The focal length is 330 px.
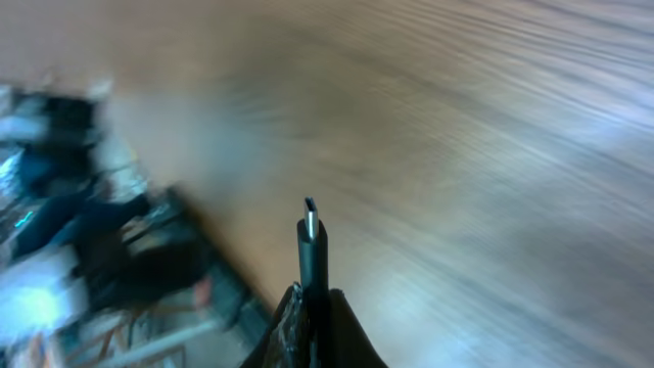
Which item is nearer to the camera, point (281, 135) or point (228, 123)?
point (281, 135)

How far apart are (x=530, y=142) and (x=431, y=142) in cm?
6.5

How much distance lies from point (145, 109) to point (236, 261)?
0.34 m

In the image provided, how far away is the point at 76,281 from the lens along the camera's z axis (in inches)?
12.42

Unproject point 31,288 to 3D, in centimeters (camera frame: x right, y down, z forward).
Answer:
(-26.8, 9.7, 30.0)

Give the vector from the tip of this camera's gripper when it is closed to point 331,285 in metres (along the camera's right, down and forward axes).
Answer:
(0.008, 0.065, 0.226)

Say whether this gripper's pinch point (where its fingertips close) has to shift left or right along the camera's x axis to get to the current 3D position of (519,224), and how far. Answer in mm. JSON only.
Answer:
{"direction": "right", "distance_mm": 128}

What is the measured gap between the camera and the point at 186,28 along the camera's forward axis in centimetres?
47.2

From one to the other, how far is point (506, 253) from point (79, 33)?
1010 millimetres

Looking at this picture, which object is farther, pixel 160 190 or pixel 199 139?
pixel 160 190

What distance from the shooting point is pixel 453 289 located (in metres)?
0.24

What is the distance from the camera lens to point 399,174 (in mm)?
268

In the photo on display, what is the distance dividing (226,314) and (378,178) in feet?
0.87

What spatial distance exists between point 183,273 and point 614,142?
0.42 meters

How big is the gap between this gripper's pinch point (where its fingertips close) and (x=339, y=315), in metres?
0.02

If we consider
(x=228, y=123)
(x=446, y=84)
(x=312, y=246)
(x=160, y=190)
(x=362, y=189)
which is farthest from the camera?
(x=160, y=190)

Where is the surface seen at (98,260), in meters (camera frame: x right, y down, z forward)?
(-0.232, 0.080, 0.339)

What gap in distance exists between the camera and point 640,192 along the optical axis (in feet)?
0.58

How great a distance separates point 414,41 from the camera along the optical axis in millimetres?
254

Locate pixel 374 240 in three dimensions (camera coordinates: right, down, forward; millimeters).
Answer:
(44, 50, 287)

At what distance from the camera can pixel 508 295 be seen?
221 millimetres

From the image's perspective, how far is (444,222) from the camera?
24.6cm

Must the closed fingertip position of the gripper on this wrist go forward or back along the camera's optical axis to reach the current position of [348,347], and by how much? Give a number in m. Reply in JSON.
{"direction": "back", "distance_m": 0.035}

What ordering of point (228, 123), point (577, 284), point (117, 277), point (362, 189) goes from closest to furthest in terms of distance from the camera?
point (577, 284) < point (362, 189) < point (117, 277) < point (228, 123)

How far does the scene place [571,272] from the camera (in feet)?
0.65

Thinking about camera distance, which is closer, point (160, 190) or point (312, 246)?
point (312, 246)

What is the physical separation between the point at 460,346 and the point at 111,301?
332 mm
